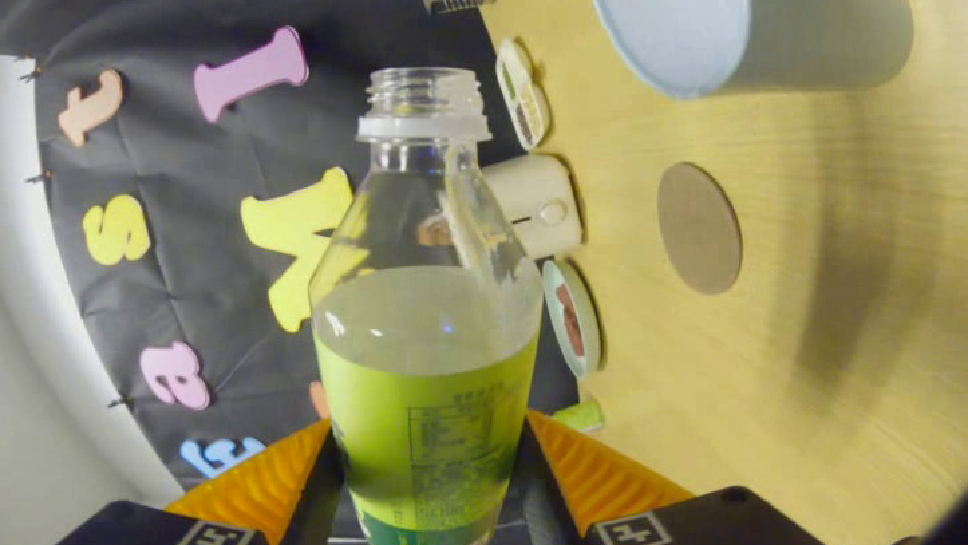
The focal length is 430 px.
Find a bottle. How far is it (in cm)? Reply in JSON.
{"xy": [426, 284], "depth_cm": 9.6}
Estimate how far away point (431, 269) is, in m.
0.096
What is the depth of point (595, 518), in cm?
7.3
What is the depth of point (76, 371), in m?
1.097
